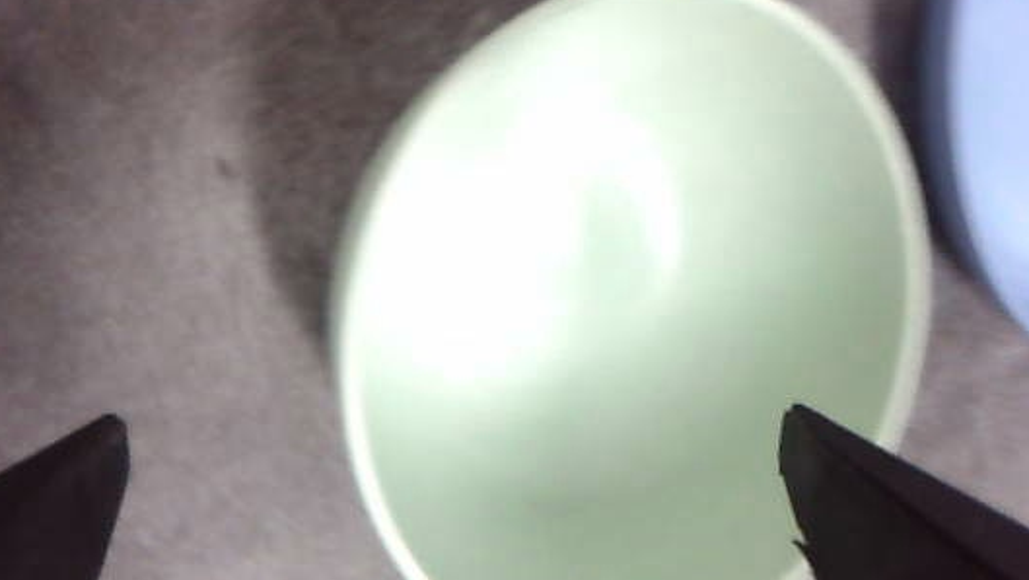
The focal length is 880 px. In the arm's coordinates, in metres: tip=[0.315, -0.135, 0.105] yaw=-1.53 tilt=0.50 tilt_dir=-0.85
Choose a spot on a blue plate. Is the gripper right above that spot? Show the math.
Blue plate: at (998, 6)
Going straight down, the gripper lands at: (316, 337)
Gap right in the picture ≈ 0.213 m
Gap up in the picture ≈ 0.087 m
Picture right, in the arm's axes = (cos(yaw), sin(yaw)) = (cos(-1.53), sin(-1.53)) = (0.041, -0.999)
Picture up, in the arm's axes = (-sin(yaw), cos(yaw)) = (0.999, 0.041)
Move = gap right * picture right + gap up * picture up = 0.213 * (0.041, -0.999) + 0.087 * (0.999, 0.041) = (0.096, -0.209) m
Goal = tip + move = (0.315, -0.135) + (0.096, -0.209) = (0.411, -0.344) m
Distance to move = sqrt(0.096^2 + (-0.209)^2) = 0.230 m
Lined up (within 0.02 m)? 0.230 >= 0.02, so no
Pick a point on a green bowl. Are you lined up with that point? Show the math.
Green bowl: at (635, 236)
Going straight down, the gripper lands at: (316, 337)
Gap right in the picture ≈ 0.080 m
Gap up in the picture ≈ 0.021 m
Picture right, in the arm's axes = (cos(yaw), sin(yaw)) = (cos(-1.53), sin(-1.53)) = (0.041, -0.999)
Picture up, in the arm's axes = (-sin(yaw), cos(yaw)) = (0.999, 0.041)
Move = gap right * picture right + gap up * picture up = 0.080 * (0.041, -0.999) + 0.021 * (0.999, 0.041) = (0.024, -0.079) m
Goal = tip + move = (0.315, -0.135) + (0.024, -0.079) = (0.339, -0.214) m
Distance to move = sqrt(0.024^2 + (-0.079)^2) = 0.083 m
Lined up (within 0.02 m)? 0.083 >= 0.02, so no
